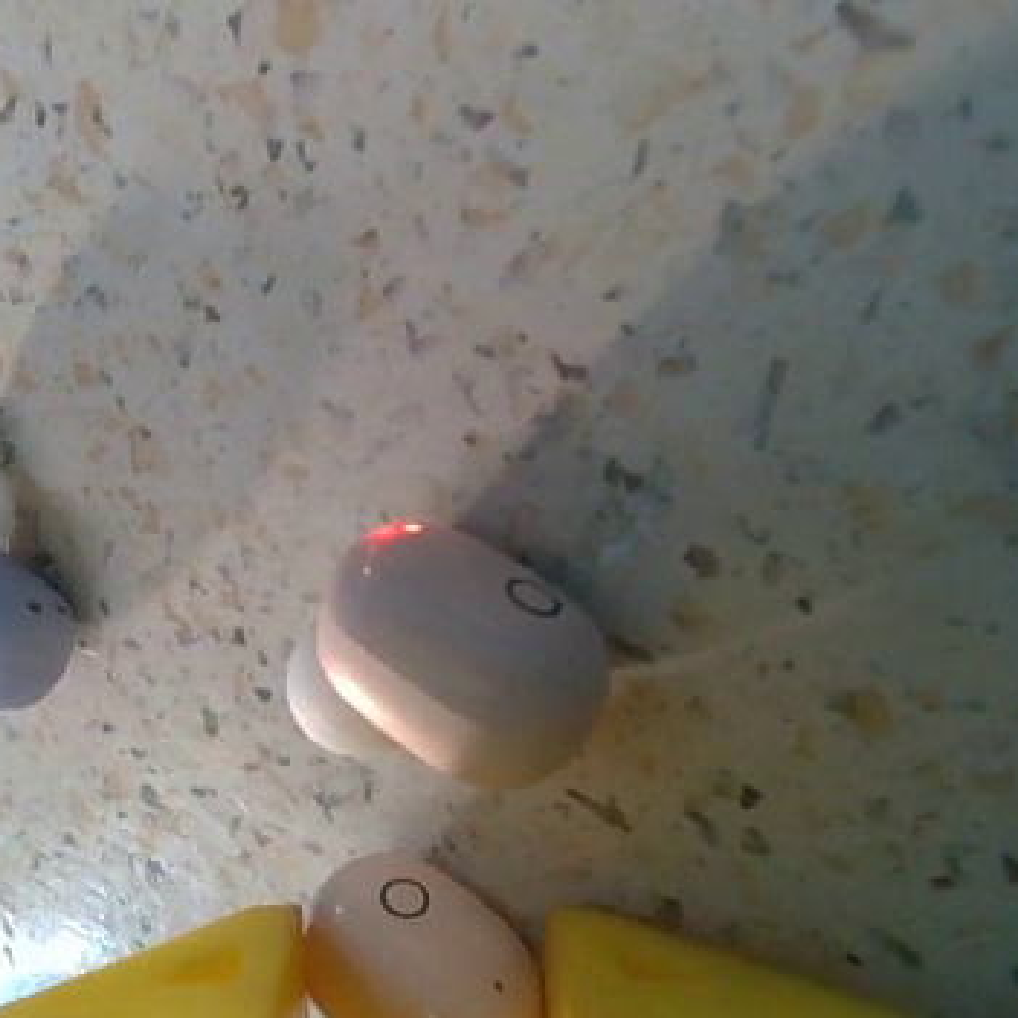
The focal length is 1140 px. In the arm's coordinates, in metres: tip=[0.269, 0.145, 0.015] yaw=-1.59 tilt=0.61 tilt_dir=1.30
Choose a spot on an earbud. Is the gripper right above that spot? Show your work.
Earbud: pixel (421, 964)
Going straight down, the gripper lands at: (427, 967)
Offset right in the image: about 0.002 m
Offset up in the image: about 0.004 m
Image right, in the arm's axes = (cos(yaw), sin(yaw)) = (cos(-1.59), sin(-1.59)) = (-0.019, -1.000)
Image up, in the arm's axes = (-sin(yaw), cos(yaw)) = (1.000, -0.019)
Move = offset right * image right + offset up * image up = 0.002 * (-0.019, -1.000) + 0.004 * (1.000, -0.019) = (0.004, -0.002) m
Goal = tip + move = (0.269, 0.145) + (0.004, -0.002) = (0.273, 0.143) m
Distance to move = sqrt(0.004^2 + (-0.002)^2) = 0.004 m
Lined up (within 0.02 m)? 0.004 < 0.02, so yes
